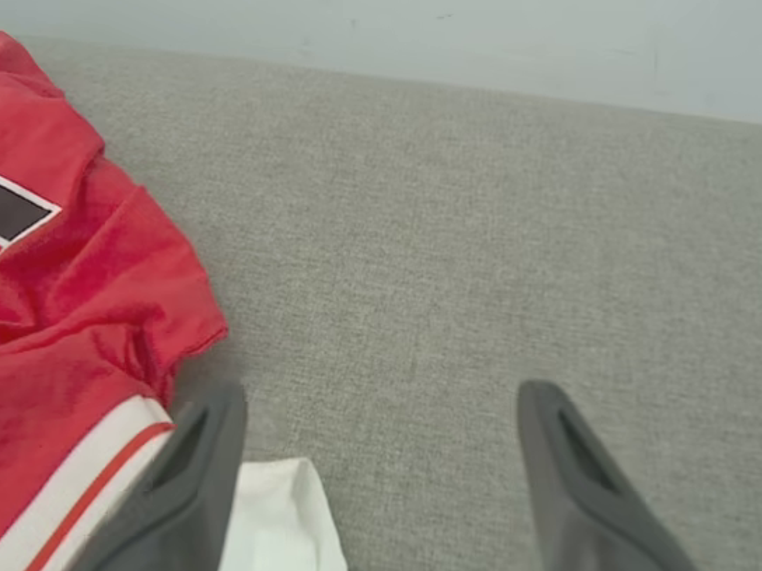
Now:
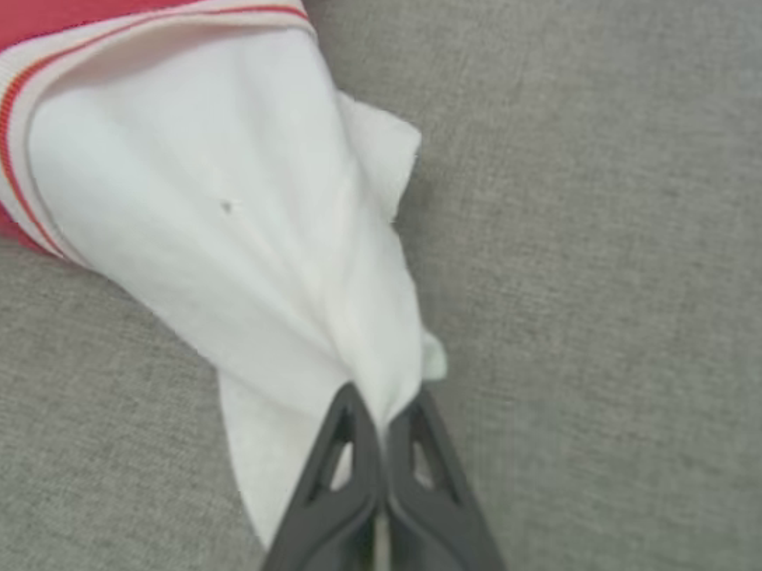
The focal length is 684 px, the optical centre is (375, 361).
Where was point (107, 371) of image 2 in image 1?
out of view
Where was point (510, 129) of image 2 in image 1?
[409, 406]
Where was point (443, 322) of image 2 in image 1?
out of view
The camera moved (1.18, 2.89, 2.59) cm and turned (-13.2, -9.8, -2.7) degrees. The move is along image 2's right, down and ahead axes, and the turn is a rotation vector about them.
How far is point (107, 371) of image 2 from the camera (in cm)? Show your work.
Same point in image 1: out of view, so can't triangulate
Depth by eye ~ 16.4 cm
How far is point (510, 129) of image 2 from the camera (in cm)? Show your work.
Same point in image 1: (409, 406)
Lens distortion: small
Corrected for the turn = (409, 406) rotated by (13.2, 9.8, 2.7) degrees = (532, 251)
Disparity in y = 251 - 129 = 122 px
Pixels from centre = 251 - 361 = -110 px
Depth = (focal length * move down - pixels from centre * move ahead) / disparity = (684 * 2.89 - (-110) * 2.59) / 122 = (1976.76 - (-284.9)) / 122 = 2261.66 / 122 = 18.5 cm
